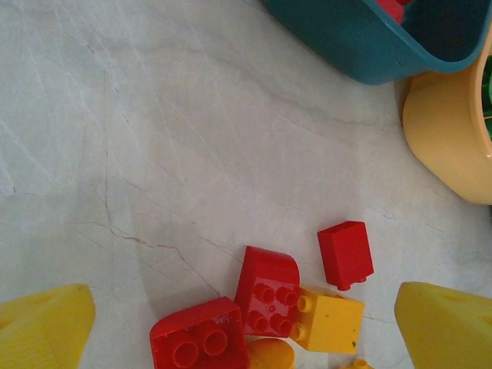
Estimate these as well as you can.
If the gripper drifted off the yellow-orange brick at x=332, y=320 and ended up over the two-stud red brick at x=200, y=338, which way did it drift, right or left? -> left
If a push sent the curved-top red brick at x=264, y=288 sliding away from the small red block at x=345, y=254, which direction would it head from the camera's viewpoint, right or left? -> left
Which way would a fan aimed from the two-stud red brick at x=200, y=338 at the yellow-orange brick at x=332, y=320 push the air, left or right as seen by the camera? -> right
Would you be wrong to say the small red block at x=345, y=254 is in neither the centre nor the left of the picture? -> no
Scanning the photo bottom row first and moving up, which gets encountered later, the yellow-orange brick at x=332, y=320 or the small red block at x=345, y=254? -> the small red block
